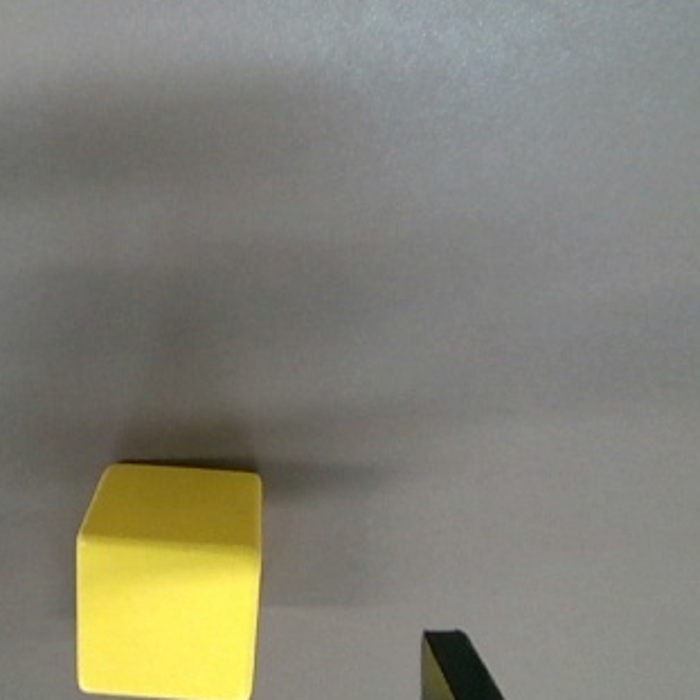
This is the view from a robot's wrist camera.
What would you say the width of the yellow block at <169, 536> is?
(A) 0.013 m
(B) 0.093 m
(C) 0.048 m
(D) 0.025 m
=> C
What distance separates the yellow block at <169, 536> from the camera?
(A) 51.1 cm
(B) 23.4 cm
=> B
